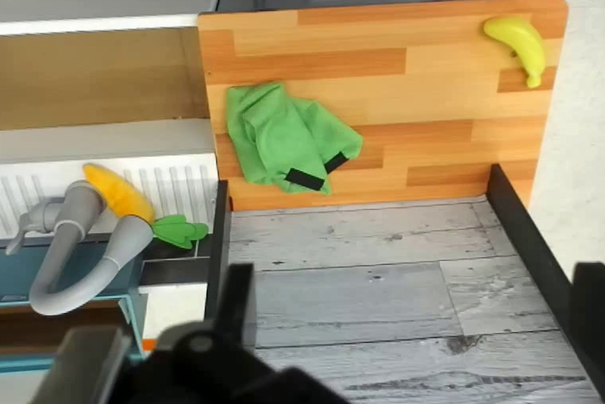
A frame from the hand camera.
> Distance of the small screw at (200, 343) relative to the green towel at (295, 143)?
535 millimeters
> How much is the width of the green towel at (295, 143)?
145 millimeters
> Next: the green towel at (295, 143) or the small screw at (200, 343), which is closer to the camera?
the small screw
